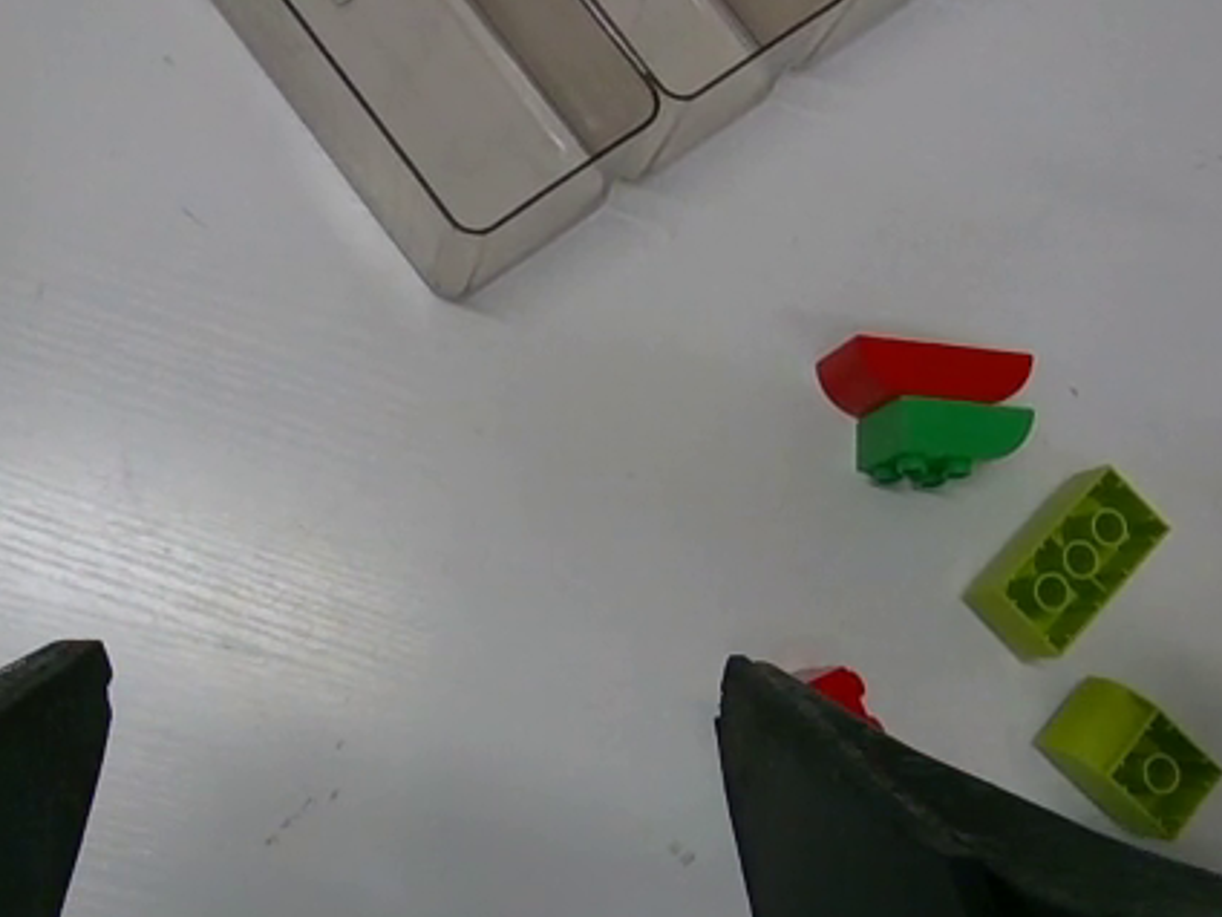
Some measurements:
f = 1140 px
Operator: For the red lego near (871, 373) to end up horizontally centred in the image, which way sideways does it need to move?
Robot: left
Operator: Is the red lego near (871, 373) on the right-hand or left-hand side of the yellow-green lego near (1096, 532) in this picture?
Robot: left
Operator: Given a 5.1 cm finger opening, is the yellow-green lego near (1096, 532) too wide?
Robot: Nope.
Operator: Relative to the photo, should the red lego near (871, 373) be pushed down or up so it arrives at the yellow-green lego near (1096, 532)?
Robot: down
